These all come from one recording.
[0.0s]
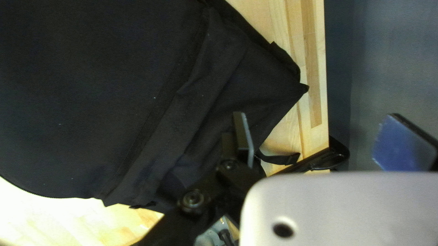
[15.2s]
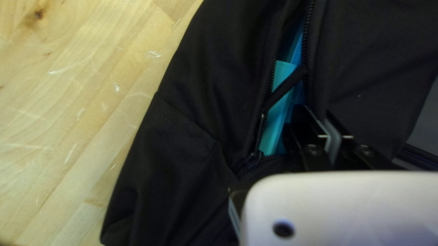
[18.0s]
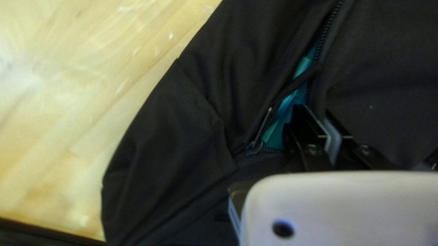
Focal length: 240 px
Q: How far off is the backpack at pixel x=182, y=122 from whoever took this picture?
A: It's 20.6 centimeters away.
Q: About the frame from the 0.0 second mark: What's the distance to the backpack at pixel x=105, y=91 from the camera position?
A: 25.3 centimeters, roughly.
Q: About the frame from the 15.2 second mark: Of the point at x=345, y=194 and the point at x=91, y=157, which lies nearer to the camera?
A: The point at x=345, y=194, it seems.
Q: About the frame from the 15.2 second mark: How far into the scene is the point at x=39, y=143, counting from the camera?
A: Maybe 19.1 centimeters.
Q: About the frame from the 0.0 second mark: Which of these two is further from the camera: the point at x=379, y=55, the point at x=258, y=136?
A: It's the point at x=379, y=55.
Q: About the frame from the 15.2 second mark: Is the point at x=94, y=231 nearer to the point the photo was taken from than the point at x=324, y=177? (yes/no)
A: No.
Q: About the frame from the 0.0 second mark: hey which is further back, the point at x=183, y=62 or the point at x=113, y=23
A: That's the point at x=183, y=62.
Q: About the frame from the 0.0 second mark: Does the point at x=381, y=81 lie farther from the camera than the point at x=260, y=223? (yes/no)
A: Yes.
